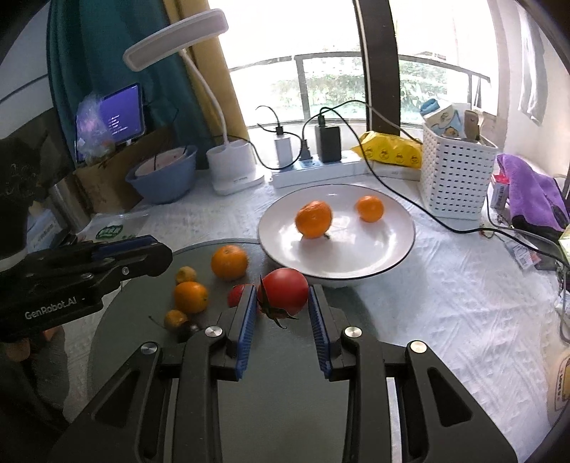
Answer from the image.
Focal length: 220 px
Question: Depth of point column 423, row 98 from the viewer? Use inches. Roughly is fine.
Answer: I'd say 51 inches.

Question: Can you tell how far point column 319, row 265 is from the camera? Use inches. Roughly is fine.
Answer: 9 inches, roughly.

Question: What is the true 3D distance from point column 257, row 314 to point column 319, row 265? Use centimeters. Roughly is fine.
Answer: Looks like 8 centimeters.

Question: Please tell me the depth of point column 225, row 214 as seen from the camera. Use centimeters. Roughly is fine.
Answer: Estimated at 34 centimeters.

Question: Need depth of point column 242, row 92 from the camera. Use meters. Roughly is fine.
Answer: Around 1.54 meters.

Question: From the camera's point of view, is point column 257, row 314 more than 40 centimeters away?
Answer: Nope.

